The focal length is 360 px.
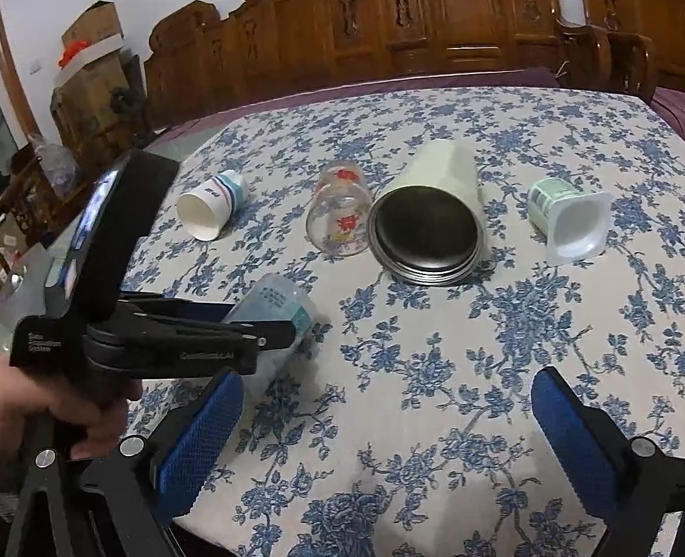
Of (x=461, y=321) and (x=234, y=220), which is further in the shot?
(x=234, y=220)

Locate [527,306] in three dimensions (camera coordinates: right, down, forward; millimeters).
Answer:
(140, 22, 245)

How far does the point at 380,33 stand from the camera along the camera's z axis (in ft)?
3.77

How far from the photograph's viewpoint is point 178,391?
27.3 cm

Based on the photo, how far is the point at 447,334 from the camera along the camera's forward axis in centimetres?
25.0

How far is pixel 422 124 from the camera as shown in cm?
53.1

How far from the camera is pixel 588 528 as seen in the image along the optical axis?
12.5 cm

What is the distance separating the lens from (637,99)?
47.5cm

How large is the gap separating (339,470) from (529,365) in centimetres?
14.2

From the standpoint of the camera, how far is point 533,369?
8.20 inches

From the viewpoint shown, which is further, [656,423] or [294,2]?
[294,2]

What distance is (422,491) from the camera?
0.18 metres

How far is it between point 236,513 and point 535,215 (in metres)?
0.34

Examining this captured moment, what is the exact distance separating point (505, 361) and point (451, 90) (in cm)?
62.4

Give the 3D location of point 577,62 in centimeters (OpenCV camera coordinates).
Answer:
(62.7, -60.3, 68.8)

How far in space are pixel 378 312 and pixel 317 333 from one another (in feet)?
0.17

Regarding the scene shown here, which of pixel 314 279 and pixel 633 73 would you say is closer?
pixel 314 279
